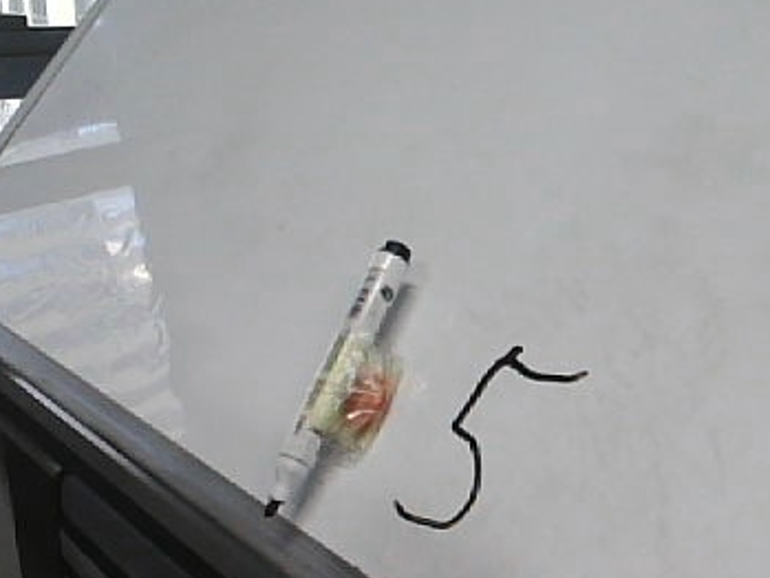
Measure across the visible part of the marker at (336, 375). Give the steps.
Real size ~ 13.3 cm
Opposite edges: (270, 514), (400, 244)
Apparent size = sqrt((400 - 270)**2 + (514 - 244)**2) = 300 px
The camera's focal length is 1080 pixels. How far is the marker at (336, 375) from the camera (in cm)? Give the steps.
Distance from the camera = focal length * real size / apparent size = 1080 * 13.3 / 300 = 47.9 cm
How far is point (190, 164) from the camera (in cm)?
67.6
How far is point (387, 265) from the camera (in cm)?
47.7
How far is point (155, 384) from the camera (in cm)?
58.3
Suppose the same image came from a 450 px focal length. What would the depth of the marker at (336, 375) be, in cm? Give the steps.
Distance from the camera = focal length * real size / apparent size = 450 * 13.3 / 300 = 19.9 cm
